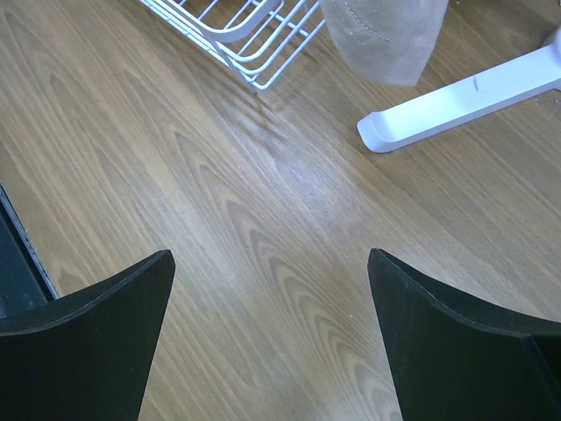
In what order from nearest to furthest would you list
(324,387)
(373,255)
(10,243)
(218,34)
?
(373,255), (218,34), (324,387), (10,243)

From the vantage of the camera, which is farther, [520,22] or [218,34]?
[520,22]

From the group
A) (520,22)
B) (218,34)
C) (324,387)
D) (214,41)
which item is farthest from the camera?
(520,22)

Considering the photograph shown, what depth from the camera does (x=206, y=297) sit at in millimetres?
299

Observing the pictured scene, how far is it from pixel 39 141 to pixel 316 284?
33.0 centimetres

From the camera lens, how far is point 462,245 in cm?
26.8

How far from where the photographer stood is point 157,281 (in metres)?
0.130

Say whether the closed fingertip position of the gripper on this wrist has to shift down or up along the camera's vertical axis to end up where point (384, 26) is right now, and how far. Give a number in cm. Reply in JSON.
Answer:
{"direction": "up", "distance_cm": 9.7}

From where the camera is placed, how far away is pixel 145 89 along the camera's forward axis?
352 millimetres

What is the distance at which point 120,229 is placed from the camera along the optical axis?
327 millimetres

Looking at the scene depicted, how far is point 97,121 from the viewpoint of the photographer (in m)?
0.355

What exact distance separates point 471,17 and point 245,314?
32.7 cm

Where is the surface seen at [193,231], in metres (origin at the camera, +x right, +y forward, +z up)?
(-0.081, 0.313, -0.017)

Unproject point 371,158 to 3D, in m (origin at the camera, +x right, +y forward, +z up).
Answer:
(0.076, 0.295, 0.046)

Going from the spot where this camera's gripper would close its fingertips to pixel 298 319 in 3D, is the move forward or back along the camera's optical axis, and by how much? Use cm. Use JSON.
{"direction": "forward", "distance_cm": 13.2}

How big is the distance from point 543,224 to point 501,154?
6.2cm

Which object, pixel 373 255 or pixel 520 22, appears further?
pixel 520 22

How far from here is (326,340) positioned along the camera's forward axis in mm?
274

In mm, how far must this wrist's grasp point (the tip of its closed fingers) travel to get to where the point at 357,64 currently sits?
99

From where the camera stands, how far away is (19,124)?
374 mm

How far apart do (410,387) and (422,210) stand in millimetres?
201

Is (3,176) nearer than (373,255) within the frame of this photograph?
No

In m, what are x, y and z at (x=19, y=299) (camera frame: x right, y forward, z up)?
(-0.257, 0.332, -0.085)

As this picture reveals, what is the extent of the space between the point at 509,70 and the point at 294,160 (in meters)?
0.184

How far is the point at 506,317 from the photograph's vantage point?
7.4 cm

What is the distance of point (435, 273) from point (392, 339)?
172mm

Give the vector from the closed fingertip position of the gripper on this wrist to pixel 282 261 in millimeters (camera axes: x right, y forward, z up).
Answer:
(6, 143, -22)
